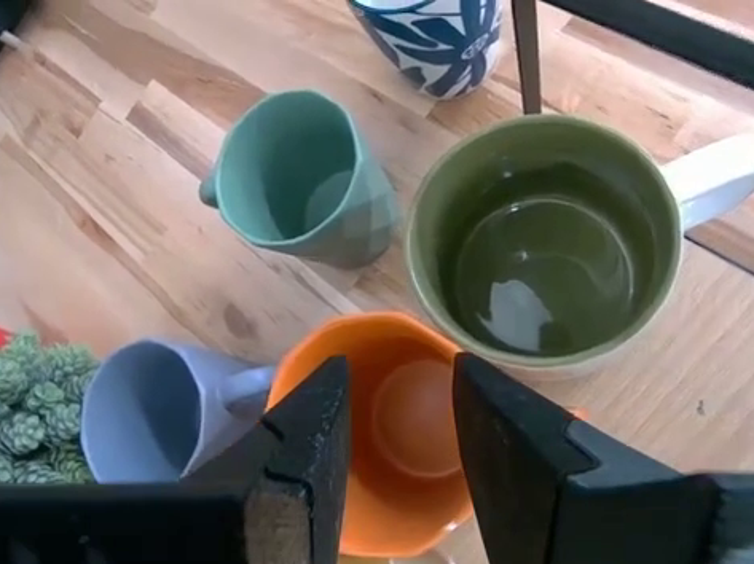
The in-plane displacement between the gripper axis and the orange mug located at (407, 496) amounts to one centimetre to the right and twelve centimetres down.
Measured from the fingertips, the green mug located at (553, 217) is nineteen centimetres away.
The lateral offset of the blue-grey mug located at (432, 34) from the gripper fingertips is three centimetres to the right.
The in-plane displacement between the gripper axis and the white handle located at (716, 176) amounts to eleven centimetres to the right and three centimetres up.
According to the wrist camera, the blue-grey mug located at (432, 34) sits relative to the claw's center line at nine centimetres up.
